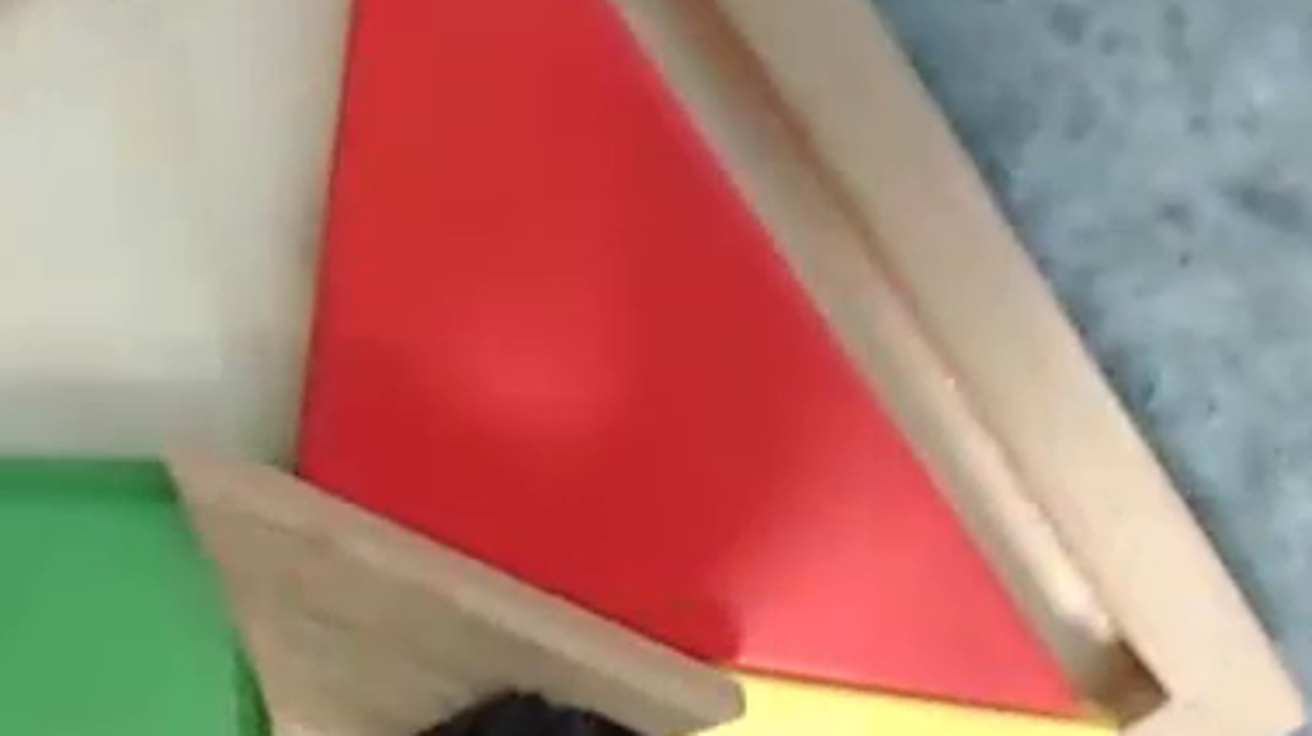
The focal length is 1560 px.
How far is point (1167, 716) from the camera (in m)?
0.14
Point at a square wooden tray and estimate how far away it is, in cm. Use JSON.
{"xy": [959, 293], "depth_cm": 12.5}
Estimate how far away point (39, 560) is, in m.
0.12
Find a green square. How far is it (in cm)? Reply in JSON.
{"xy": [19, 661], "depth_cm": 12.6}
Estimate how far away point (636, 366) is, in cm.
12.3
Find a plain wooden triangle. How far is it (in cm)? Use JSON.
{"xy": [397, 602], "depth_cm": 12.4}
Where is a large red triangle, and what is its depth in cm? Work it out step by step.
Position in the image: (570, 307)
Edge pixels: (329, 489), (749, 205)
Span in pixels = sqrt((749 - 329)^2 + (489 - 205)^2) = 507 px
True span: about 4.0 cm
Depth = focal length * true span / span in pixels = 1560 * 4.0 / 507 = 12.3 cm
